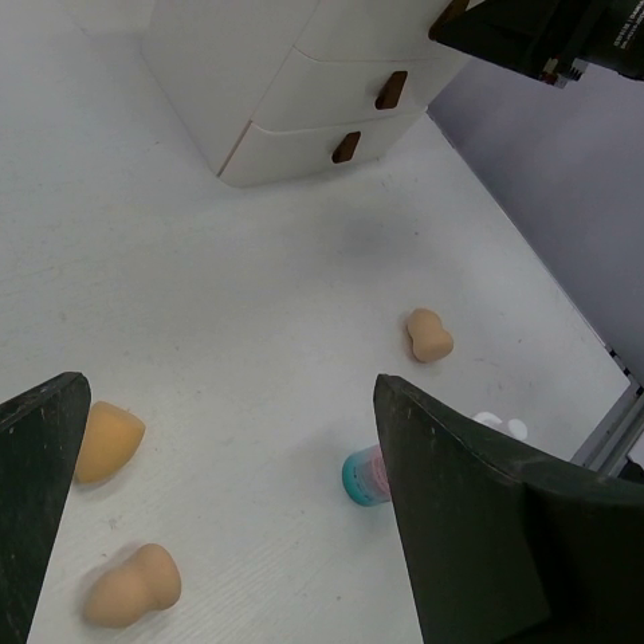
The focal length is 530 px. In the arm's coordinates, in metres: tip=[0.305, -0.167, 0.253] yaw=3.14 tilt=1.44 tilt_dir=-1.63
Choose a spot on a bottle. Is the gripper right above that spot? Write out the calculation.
Bottle: at (362, 472)
Where the gripper would land: (81, 528)
Offset right in the picture ≈ 0.201 m
Offset up in the picture ≈ 0.054 m
Picture right, in the arm's axes = (cos(yaw), sin(yaw)) = (cos(3.14), sin(3.14)) = (-1.000, 0.002)
Picture up, in the arm's axes = (-sin(yaw), cos(yaw)) = (-0.002, -1.000)
Move = offset right × picture right + offset up × picture up = 0.201 × (-1.000, 0.002) + 0.054 × (-0.002, -1.000) = (-0.201, -0.054) m
New position = tip + move = (0.305, -0.167) + (-0.201, -0.054) = (0.104, -0.221) m
Length of the move = √((-0.201)² + (-0.054)²) = 0.208 m
Lined up (within 0.02 m)? 0.208 ≥ 0.02, so no
